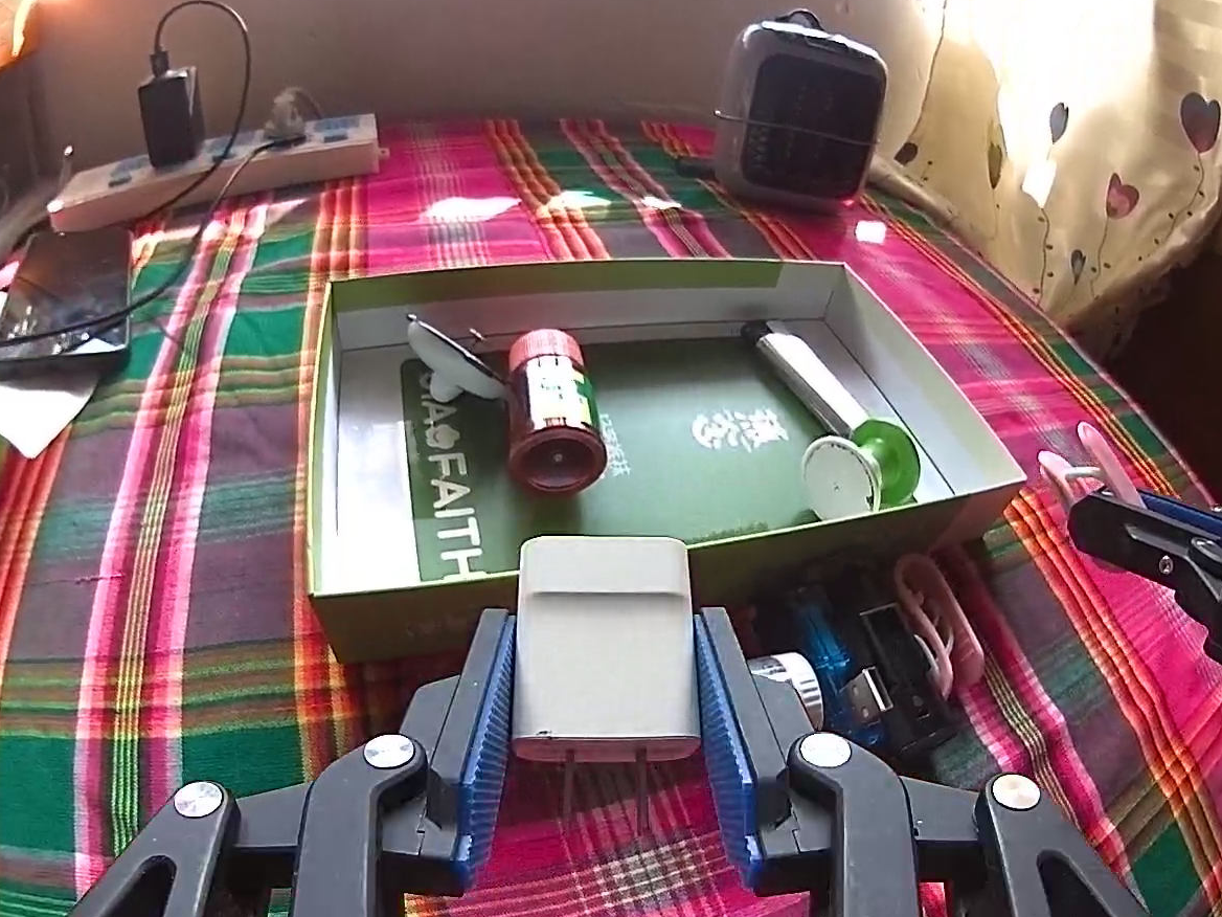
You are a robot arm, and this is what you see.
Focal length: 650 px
If a marble started at the spool and rolled straight toward the left edge of the photo, would it cross the photo's centre line? Yes
To stretch a string straight from the camera to one object, which needs the longer string, the bottle near 555,416 or the charger? The bottle
Judging sizes from this photo as if everything were the same distance away, would you underestimate or overestimate the size of the charger relative to the white disc? Overestimate
If you edit the photo so the white disc and the spool trade places, would the spool then be on the left or right of the white disc? Left
